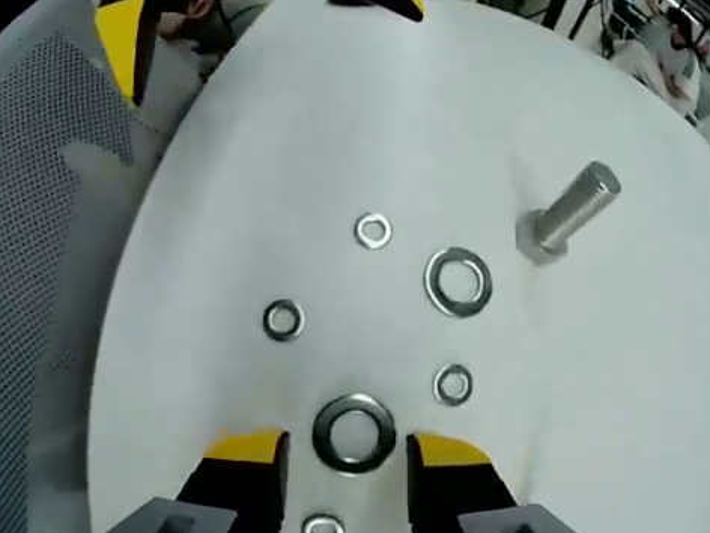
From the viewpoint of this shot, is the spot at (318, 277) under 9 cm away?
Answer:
nope
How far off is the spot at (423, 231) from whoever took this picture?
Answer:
16.1 cm
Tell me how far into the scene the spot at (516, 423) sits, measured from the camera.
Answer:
12.6 cm
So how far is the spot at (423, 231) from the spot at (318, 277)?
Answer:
5.8 cm
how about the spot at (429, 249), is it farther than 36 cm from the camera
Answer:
nope
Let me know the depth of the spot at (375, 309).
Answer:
14.4 cm
